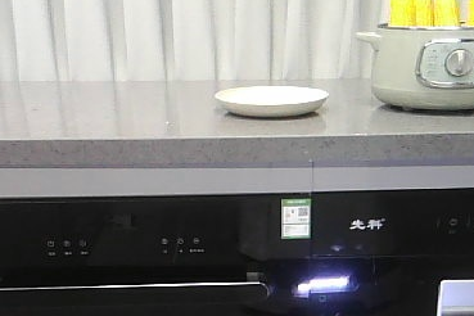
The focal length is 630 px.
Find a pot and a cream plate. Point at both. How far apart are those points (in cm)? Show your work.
Pot: at (428, 68), depth ≈ 99.8 cm
Cream plate: at (306, 100), depth ≈ 111.9 cm
Gap in the image plane ≈ 18.2 cm
Depth gap = 111.9 - 99.8 = 12.1 cm
Straight-line distance = √(gap in the image plane² + depth gap²) = √(18.2² + 12.1²) = 21.9 cm
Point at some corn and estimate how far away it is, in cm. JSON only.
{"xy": [445, 5], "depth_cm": 113.9}
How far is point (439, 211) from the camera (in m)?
0.976
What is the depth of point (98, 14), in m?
1.436
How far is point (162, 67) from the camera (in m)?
1.488
